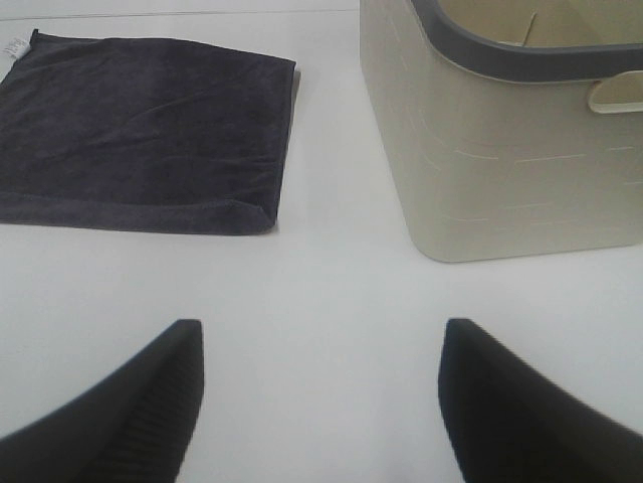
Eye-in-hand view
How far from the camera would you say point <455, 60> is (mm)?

267

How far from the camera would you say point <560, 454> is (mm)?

68

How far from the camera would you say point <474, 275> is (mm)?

407

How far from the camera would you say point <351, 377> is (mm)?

356

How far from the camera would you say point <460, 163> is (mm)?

320

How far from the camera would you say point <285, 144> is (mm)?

514

